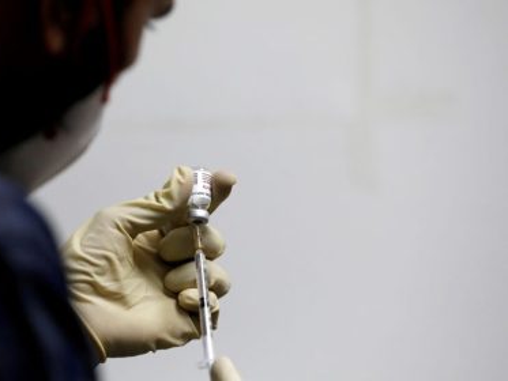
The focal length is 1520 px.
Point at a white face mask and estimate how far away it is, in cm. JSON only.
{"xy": [53, 148], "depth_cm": 124.1}
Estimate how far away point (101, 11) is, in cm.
117.4
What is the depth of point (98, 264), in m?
1.808
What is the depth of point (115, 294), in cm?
181.2
